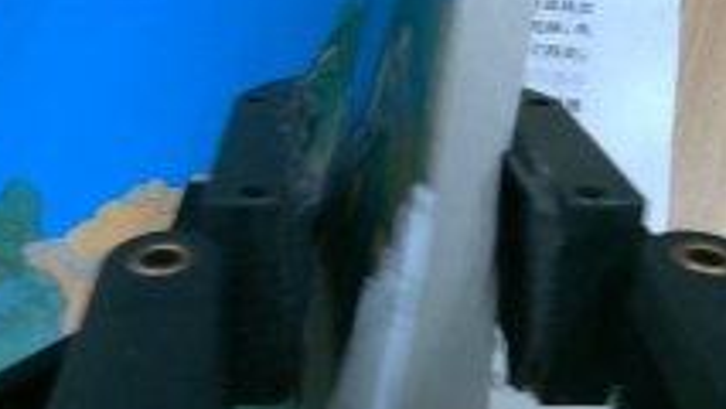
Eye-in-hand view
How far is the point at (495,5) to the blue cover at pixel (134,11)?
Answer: 13.0cm
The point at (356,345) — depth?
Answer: 8.3cm
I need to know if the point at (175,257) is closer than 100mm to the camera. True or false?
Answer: True
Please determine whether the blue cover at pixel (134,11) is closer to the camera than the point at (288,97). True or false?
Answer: False
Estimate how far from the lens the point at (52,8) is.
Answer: 20.2cm
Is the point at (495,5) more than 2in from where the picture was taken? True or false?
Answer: True
